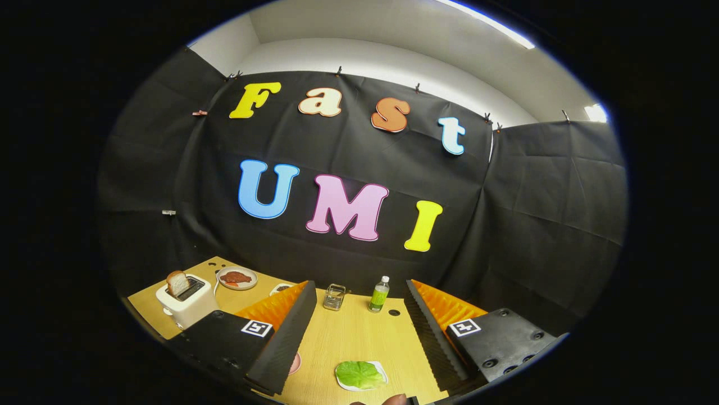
Question: Report the point-to-point distance between the round plate located at (237, 278) and the surface at (328, 244). Roughly is fine. Write numbers in words.
Answer: forty-nine centimetres

Question: distance camera the table located at (359, 337)
Roughly is fine. Write numbers in words.
Answer: forty-nine centimetres

Question: Tell me how far into the scene the surface at (286, 251) sits, measured from the camera. Roughly is fine. Write numbers in words.
Answer: eighty-three centimetres

